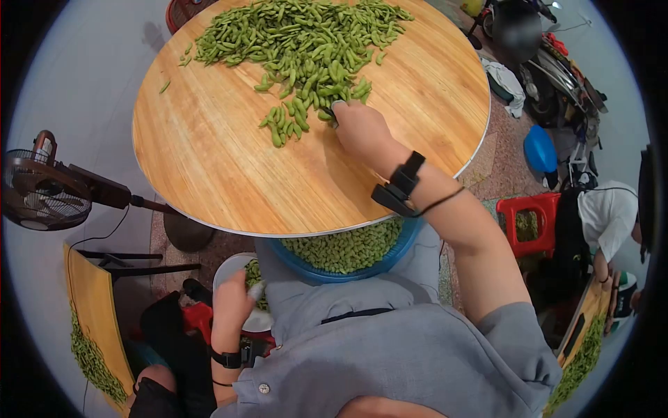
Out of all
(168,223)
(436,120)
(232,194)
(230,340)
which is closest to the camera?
(230,340)

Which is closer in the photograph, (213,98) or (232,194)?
(232,194)

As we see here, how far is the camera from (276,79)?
16.07 inches

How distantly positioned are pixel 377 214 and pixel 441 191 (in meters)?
0.123

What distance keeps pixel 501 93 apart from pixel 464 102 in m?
1.580

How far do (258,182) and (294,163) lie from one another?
7.2 cm

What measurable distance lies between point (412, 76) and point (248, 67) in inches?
15.41

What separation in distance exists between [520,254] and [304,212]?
146.2 cm

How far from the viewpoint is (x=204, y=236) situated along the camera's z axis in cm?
109.3

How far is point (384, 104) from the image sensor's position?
39.7 cm

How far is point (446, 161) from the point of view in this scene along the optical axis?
371 mm

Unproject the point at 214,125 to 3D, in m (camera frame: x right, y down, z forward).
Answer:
(-0.248, -0.160, 0.388)

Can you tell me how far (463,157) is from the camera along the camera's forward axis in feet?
1.239

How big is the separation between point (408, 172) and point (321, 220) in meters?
0.160

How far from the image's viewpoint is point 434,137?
382mm

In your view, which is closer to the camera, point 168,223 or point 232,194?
point 232,194

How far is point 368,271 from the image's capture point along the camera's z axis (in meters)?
0.491

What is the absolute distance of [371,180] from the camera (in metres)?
0.364

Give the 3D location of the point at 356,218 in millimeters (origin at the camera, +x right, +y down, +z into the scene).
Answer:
(43, 30, 352)

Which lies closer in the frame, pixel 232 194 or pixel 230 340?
pixel 230 340

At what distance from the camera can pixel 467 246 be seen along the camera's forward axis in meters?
0.236

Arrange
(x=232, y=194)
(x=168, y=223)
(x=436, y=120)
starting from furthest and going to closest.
(x=168, y=223) > (x=436, y=120) > (x=232, y=194)

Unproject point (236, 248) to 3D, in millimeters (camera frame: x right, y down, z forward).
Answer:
(-517, 262, 1066)
